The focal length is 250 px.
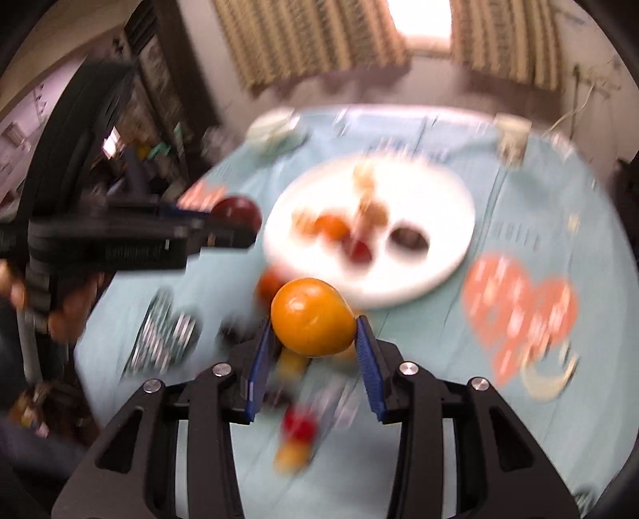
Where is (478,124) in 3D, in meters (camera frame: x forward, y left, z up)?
(0.408, -0.372, 0.313)

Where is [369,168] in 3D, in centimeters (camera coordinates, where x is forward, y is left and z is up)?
(35.1, -8.1, 14.2)

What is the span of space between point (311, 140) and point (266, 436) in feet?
1.81

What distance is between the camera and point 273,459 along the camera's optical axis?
0.16 metres

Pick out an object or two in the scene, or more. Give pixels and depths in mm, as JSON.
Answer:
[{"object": "dim cluttered cabinet", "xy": [159, 92], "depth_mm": 1143}]

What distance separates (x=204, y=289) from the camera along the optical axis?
0.31m

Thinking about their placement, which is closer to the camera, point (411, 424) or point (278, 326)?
point (411, 424)

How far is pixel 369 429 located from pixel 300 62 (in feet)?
4.25

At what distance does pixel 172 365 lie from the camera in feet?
0.80

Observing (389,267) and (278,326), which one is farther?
(389,267)

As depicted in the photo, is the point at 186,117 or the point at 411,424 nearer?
the point at 411,424

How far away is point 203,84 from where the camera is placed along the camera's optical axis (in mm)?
1165

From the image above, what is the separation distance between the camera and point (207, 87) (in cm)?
120.7

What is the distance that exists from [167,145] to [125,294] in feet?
5.63

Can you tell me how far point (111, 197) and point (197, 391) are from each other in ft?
0.49

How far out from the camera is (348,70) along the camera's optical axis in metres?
0.86

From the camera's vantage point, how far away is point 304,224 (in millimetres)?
287

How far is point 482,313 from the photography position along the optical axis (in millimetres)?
196
